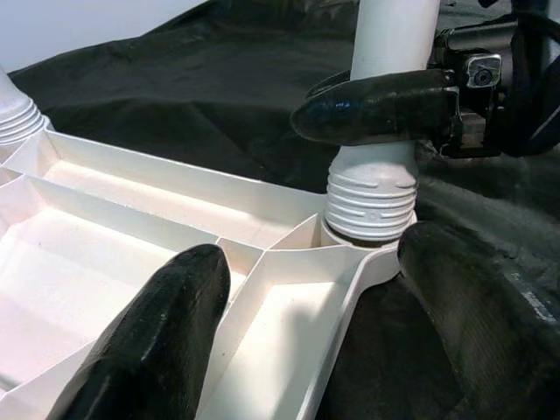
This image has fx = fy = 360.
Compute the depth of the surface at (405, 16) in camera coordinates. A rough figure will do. 6 in
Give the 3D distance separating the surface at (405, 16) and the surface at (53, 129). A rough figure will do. 13 in
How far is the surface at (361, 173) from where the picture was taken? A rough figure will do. 7 in
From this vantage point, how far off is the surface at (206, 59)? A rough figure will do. 18 in
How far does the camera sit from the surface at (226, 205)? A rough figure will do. 10 in
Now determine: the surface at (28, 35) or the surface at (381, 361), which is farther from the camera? The surface at (28, 35)
